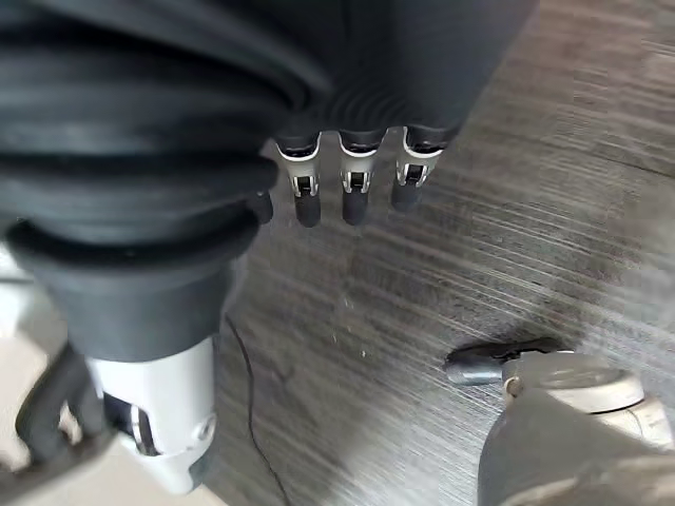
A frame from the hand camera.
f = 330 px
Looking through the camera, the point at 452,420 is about 0.647 meters away.
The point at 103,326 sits 0.069 meters from the camera.
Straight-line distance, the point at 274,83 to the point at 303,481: 0.907 meters.
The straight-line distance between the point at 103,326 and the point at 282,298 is 0.696 meters.
